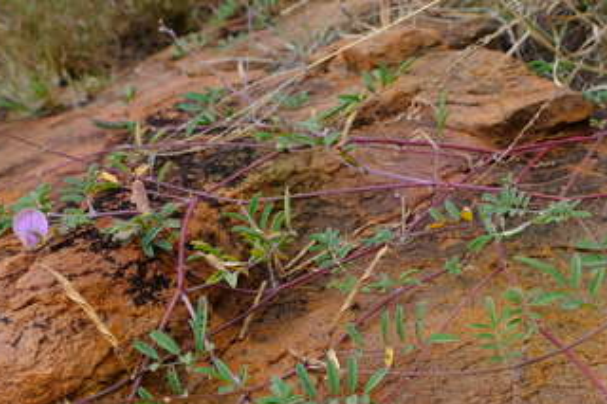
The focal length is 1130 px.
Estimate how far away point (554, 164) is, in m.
0.746
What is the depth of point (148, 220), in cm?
65.5
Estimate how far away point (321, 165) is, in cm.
74.0
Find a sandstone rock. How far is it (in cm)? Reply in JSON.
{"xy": [480, 95], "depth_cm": 79.9}
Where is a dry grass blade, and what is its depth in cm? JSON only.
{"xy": [84, 306], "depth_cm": 62.0}
